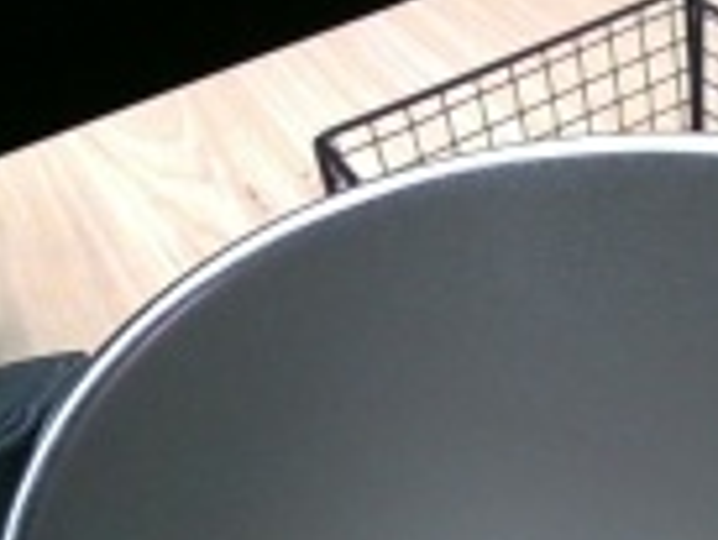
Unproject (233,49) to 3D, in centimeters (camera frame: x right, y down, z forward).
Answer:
(-10.8, -19.4, 103.5)

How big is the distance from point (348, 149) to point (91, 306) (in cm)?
12.9

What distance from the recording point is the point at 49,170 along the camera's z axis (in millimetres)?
541

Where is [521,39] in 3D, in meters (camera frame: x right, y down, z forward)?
(0.079, -0.111, 0.550)

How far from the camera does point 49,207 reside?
51.6cm

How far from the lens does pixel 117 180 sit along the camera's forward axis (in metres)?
0.521

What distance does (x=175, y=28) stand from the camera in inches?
39.37

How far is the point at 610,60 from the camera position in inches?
20.25

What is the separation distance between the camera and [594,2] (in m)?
0.564

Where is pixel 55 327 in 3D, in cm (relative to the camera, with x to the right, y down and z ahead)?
(-11.4, 2.2, 44.4)

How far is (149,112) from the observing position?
0.564 metres

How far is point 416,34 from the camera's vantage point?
57.5 cm

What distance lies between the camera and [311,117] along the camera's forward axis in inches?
20.88
